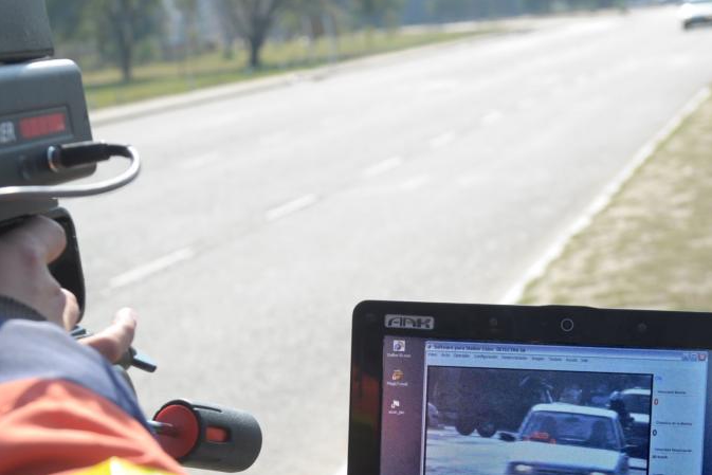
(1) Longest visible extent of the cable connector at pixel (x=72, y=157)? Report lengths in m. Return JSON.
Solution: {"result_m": 0.057}
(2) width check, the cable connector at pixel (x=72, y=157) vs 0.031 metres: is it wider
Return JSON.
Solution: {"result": false}
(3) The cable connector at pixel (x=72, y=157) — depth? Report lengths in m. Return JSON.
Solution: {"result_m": 1.056}
